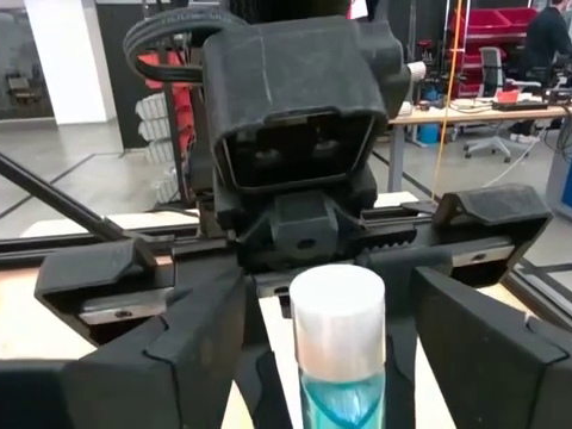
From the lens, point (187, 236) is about 624 mm away.
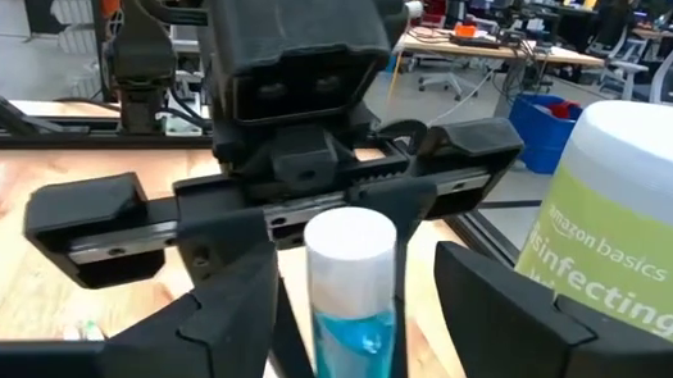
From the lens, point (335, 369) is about 112 mm away.
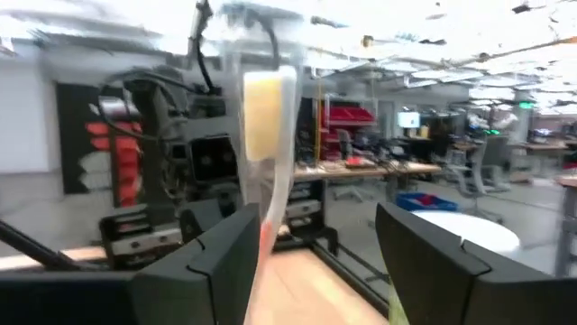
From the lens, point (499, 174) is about 3252 mm away.
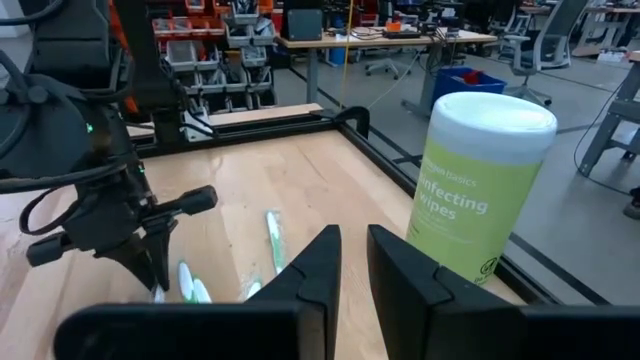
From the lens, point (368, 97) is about 3561 mm away.
